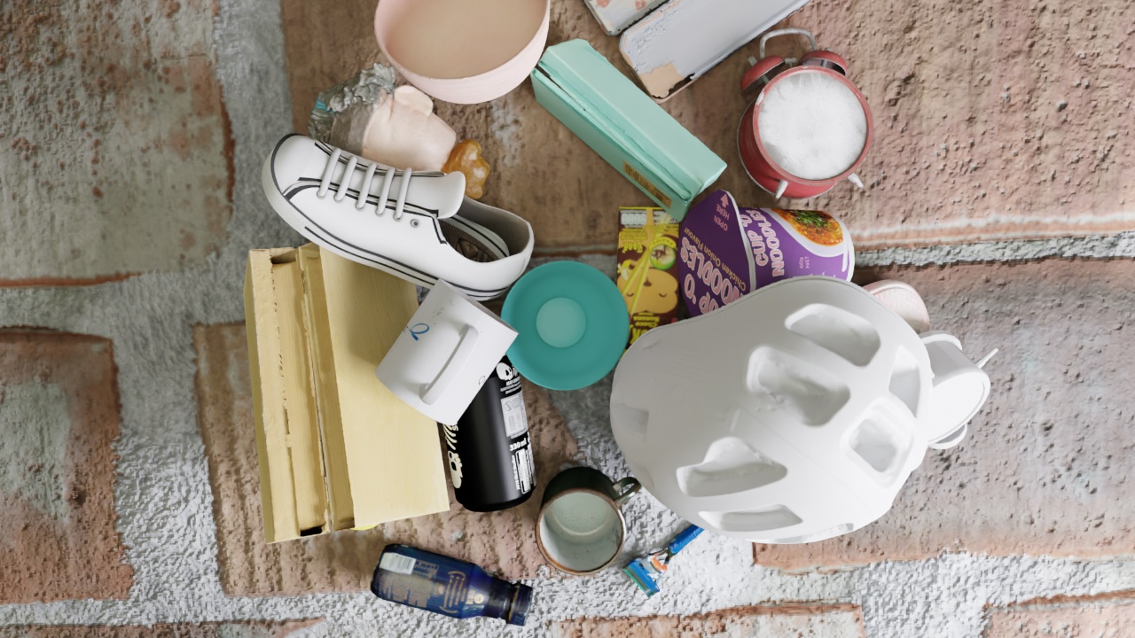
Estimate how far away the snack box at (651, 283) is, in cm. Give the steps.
Endpoints: (631, 207), (631, 343)
Real size: about 13.2 cm
Size in the image = 343 - 207 = 136 px
Focal length: about 810 px
Distance = focal length * real size / size in the image = 810 * 13.2 / 136 = 78.6 cm
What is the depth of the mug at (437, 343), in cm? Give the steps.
Endpoints: (481, 303), (409, 405)
Real size: about 10.5 cm
Size in the image = sqrt((481 - 409)^2 + (405 - 303)^2) = 125 px
Distance = focal length * real size / size in the image = 810 * 10.5 / 125 = 68.0 cm
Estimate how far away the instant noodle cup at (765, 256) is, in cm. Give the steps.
Endpoints: (677, 274), (850, 235)
Real size: about 15.9 cm
Size in the image = sqrt((850 - 677)^2 + (274 - 235)^2) = 177 px
Distance = focal length * real size / size in the image = 810 * 15.9 / 177 = 72.8 cm
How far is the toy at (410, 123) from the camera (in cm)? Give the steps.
Endpoints: (316, 100), (490, 167)
Real size: about 17.4 cm
Size in the image = sqrt((490 - 316)^2 + (167 - 100)^2) = 186 px
Distance = focal length * real size / size in the image = 810 * 17.4 / 186 = 75.8 cm
